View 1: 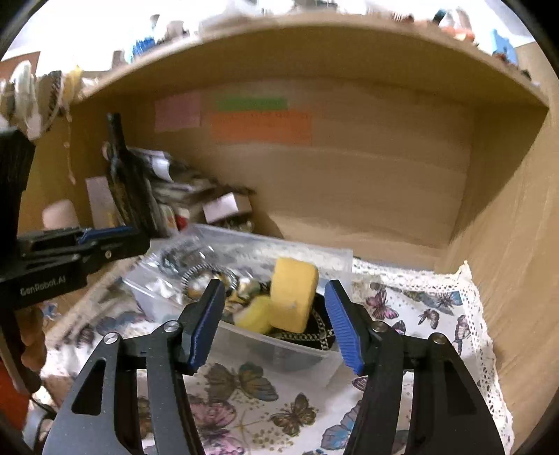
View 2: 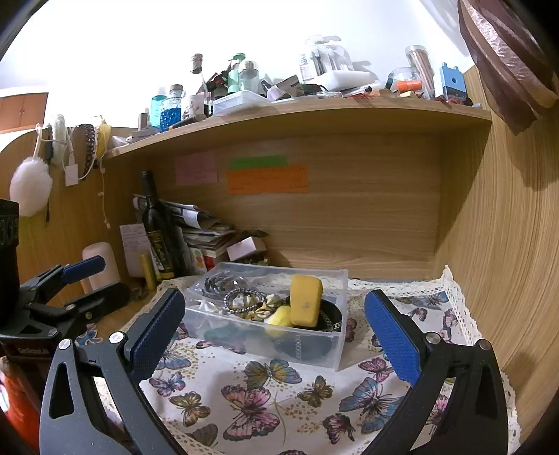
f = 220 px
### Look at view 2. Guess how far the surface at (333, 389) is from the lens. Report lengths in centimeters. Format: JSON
{"answer_cm": 21.0}

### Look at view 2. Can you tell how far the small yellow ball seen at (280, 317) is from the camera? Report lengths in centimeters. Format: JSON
{"answer_cm": 27.4}

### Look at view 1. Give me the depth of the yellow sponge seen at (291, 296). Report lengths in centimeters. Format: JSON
{"answer_cm": 18.3}

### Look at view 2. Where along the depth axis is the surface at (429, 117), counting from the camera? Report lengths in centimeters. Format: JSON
{"answer_cm": 21.9}

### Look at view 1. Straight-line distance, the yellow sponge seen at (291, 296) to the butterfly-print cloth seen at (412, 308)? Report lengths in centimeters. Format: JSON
{"answer_cm": 20.0}

